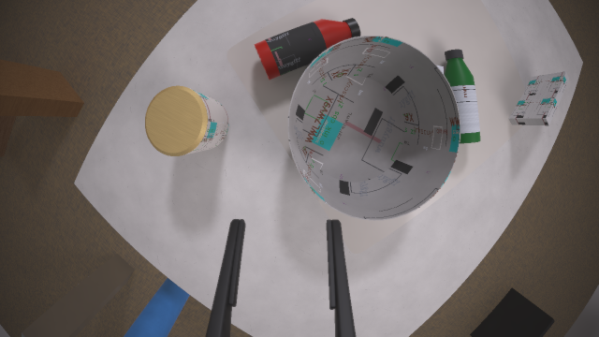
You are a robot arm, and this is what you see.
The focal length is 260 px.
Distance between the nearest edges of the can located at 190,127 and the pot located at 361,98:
81 millimeters
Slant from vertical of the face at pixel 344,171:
90 deg
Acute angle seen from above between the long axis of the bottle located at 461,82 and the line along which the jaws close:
83 deg
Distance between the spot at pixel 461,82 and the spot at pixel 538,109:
174 millimeters
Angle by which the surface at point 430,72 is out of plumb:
2 deg
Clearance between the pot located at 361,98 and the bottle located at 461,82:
59 millimeters
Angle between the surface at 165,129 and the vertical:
90 deg
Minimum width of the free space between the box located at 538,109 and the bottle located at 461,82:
113 millimeters
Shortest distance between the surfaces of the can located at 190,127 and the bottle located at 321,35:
72 millimeters
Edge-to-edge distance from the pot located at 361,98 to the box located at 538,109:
215 millimeters
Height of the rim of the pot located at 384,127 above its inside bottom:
109 millimeters
